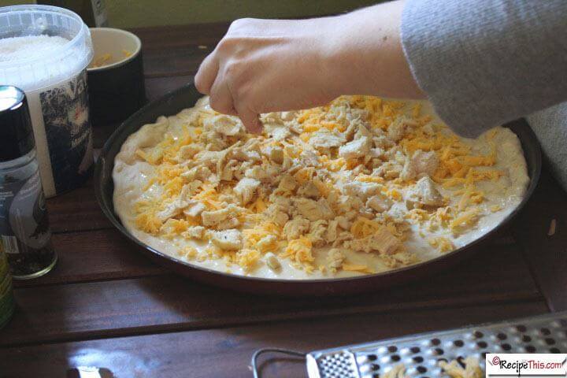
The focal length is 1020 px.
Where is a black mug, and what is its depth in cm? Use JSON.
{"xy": [115, 76], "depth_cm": 87.5}
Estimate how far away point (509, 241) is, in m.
0.76
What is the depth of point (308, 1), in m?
1.10
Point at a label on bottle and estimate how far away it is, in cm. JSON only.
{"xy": [68, 133], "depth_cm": 79.2}
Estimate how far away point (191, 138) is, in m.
0.84
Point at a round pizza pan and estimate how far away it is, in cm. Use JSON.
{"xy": [283, 284], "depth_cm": 68.7}
